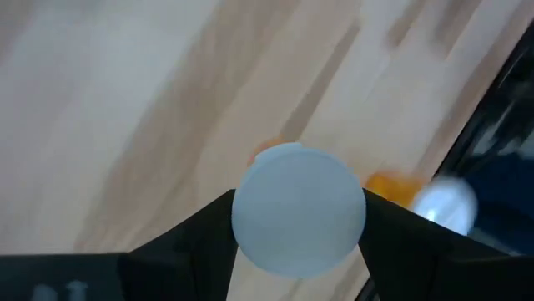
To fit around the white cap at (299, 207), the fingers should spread 1.7 in.
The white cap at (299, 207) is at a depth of 3.4 in.
